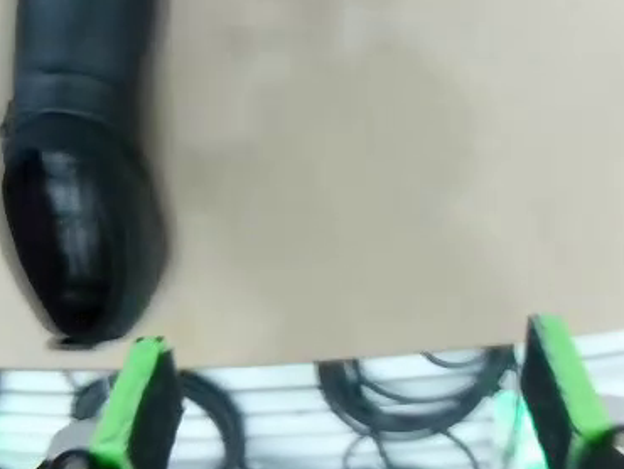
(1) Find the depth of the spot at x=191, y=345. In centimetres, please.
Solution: The camera is 38.7 cm from the spot at x=191, y=345.
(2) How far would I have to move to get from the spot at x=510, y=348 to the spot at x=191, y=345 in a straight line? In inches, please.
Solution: The distance is about 12.0 in.
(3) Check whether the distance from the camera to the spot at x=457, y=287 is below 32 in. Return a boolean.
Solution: True
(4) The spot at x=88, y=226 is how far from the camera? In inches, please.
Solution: I'd estimate 10.4 in.
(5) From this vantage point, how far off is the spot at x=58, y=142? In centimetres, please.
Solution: Roughly 24.6 cm from the viewpoint.
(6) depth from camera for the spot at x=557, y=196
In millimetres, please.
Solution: Somewhere near 342 mm.
